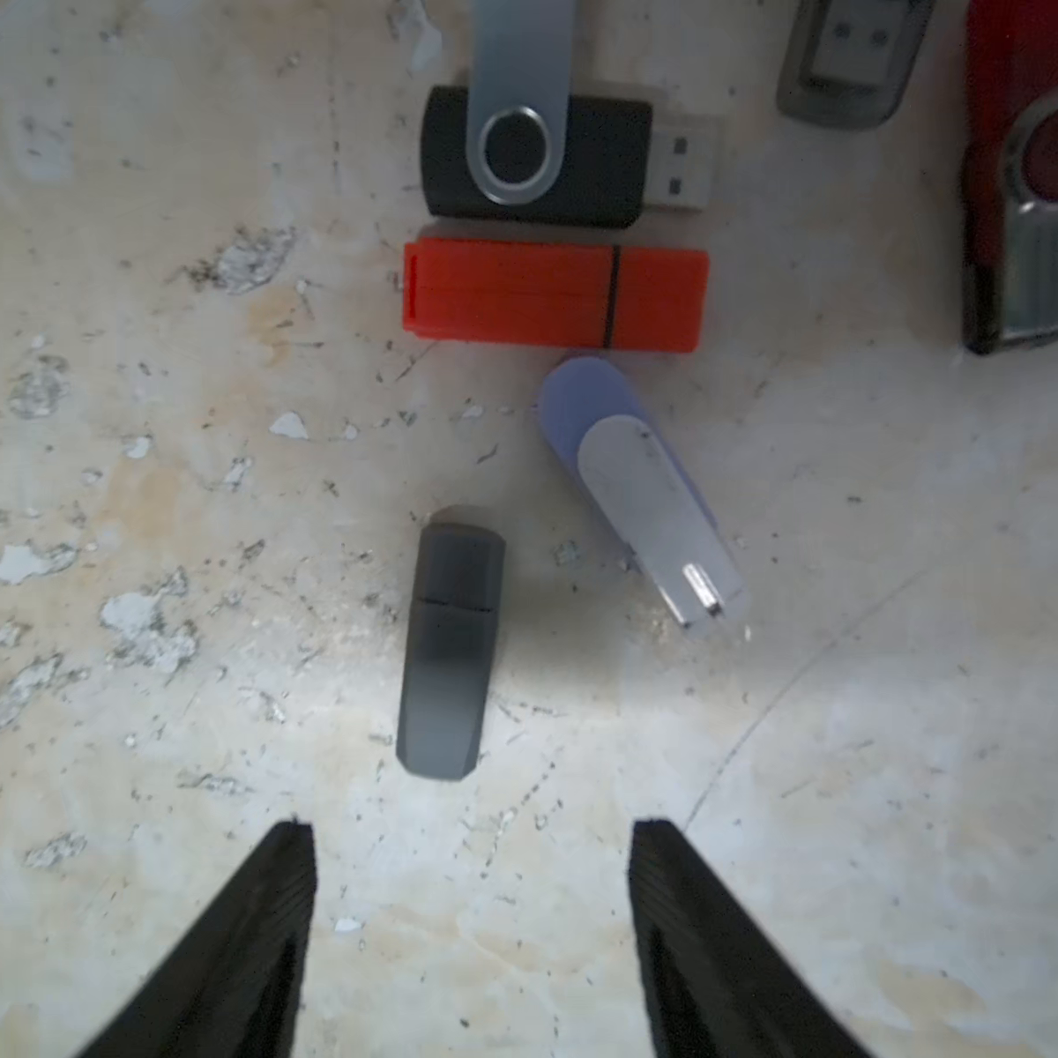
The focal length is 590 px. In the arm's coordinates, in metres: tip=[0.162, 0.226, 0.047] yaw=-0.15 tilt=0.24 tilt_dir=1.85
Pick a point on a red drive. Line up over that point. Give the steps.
Red drive: pixel (1046, 122)
Where the gripper would land: (482, 726)
Error right in the image ≈ 0.087 m
Error up in the image ≈ 0.107 m
Image right, in the arm's axes = (cos(yaw), sin(yaw)) = (cos(-0.15), sin(-0.15)) = (0.989, -0.149)
Image up, in the arm's axes = (-sin(yaw), cos(yaw)) = (0.149, 0.989)
Move = error right * image right + error up * image up = 0.087 * (0.989, -0.149) + 0.107 * (0.149, 0.989) = (0.102, 0.093) m
Goal = tip + move = (0.162, 0.226) + (0.102, 0.093) = (0.264, 0.319) m
Distance to move = sqrt(0.102^2 + 0.093^2) = 0.138 m
Lined up to begin with (within 0.02 m)? 0.138 >= 0.02, so no
